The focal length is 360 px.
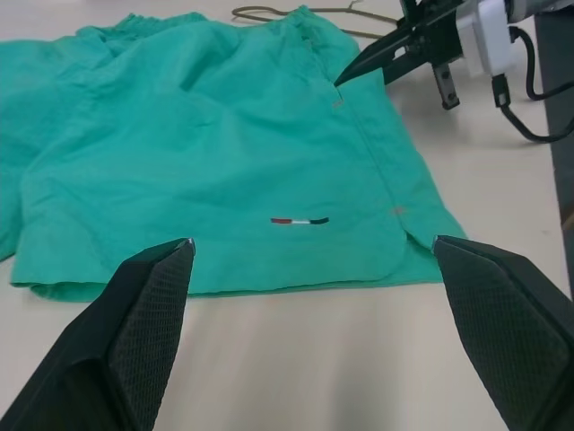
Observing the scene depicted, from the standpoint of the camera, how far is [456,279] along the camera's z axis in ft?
0.296

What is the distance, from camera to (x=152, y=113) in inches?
11.53

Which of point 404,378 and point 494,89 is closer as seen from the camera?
point 404,378

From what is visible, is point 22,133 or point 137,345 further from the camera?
point 22,133

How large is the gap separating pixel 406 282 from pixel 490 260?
0.138 meters

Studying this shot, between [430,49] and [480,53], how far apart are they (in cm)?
3.3

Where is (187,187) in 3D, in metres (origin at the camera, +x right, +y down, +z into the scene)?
(-0.068, -0.020, 0.242)

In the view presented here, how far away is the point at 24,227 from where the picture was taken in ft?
0.727

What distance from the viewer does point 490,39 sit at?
224mm

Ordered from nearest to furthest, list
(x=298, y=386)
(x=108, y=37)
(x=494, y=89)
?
(x=298, y=386)
(x=494, y=89)
(x=108, y=37)

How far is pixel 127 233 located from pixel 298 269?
111 millimetres

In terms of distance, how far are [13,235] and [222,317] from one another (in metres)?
0.154

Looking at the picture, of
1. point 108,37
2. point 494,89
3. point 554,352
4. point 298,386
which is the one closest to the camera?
point 554,352

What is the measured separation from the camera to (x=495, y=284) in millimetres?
74

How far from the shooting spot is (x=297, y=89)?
313 millimetres

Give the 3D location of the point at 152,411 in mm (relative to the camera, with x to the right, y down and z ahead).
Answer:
(-27, 39, 70)

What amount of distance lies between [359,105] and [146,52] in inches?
7.91

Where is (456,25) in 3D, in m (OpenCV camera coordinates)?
(0.113, -0.127, 0.231)

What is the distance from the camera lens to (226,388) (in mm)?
174

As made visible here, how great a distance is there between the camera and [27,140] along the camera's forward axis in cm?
27.5

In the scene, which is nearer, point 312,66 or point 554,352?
point 554,352

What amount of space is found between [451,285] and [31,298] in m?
0.228

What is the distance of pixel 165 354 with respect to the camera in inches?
3.08
